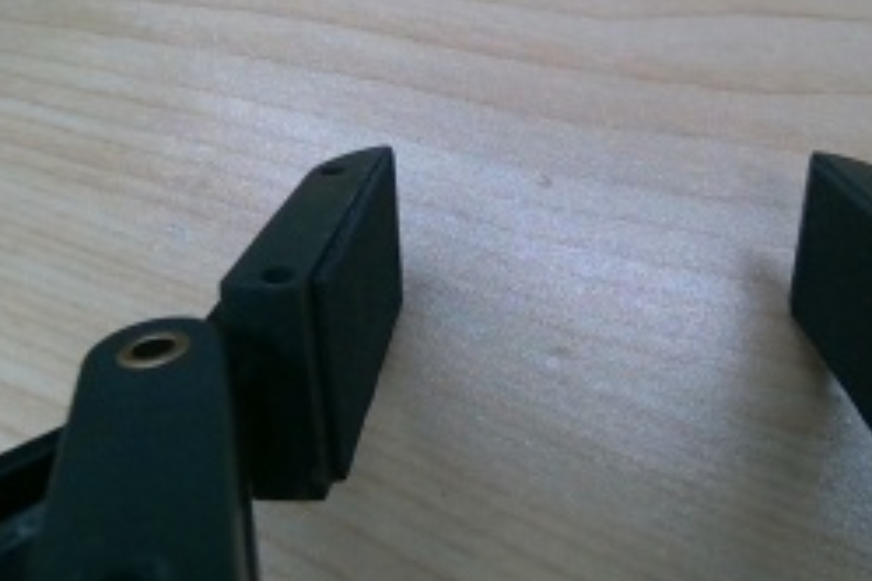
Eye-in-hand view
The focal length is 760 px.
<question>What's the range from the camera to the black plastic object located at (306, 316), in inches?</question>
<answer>2.9 inches</answer>
